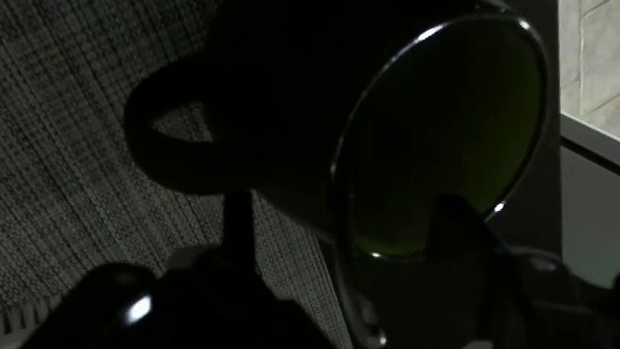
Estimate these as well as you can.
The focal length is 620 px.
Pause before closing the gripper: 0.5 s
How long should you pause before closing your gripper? 0.5 seconds
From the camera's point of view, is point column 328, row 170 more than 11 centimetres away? yep
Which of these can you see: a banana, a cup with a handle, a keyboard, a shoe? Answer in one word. Cup
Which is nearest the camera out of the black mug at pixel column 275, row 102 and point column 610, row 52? the black mug at pixel column 275, row 102
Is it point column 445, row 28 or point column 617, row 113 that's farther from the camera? point column 617, row 113
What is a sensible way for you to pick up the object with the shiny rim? Grip it gently by its handle or wall and avoid squeezing too hard.
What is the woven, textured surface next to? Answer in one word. Mug
